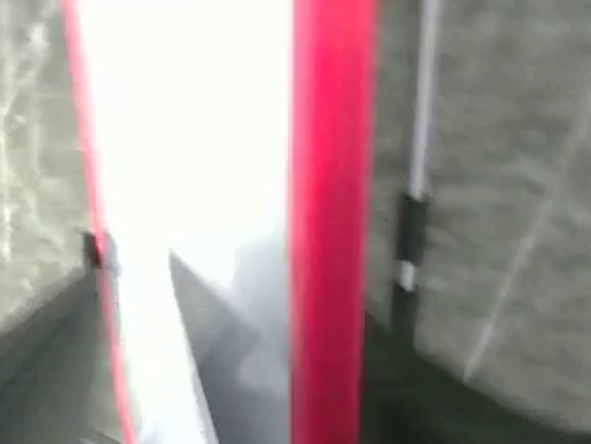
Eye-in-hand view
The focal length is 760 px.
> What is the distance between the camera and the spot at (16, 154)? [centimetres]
approximately 42.6 centimetres
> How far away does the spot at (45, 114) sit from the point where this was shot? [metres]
approximately 0.394 metres
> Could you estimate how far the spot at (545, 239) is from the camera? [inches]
approximately 10.3 inches
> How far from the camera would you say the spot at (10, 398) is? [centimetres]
approximately 8.5 centimetres
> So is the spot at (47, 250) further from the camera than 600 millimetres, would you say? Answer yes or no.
no
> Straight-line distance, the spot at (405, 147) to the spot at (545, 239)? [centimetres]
approximately 5.8 centimetres
